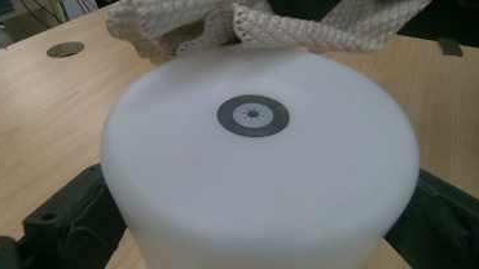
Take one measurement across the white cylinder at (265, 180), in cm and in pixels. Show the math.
Real span ≈ 6.0 cm
Opposite edges: (105, 180), (417, 180)
Apparent span = 417 - 105 = 312 px
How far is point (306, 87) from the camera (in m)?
0.072
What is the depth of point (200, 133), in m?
0.059
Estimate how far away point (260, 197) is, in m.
0.047
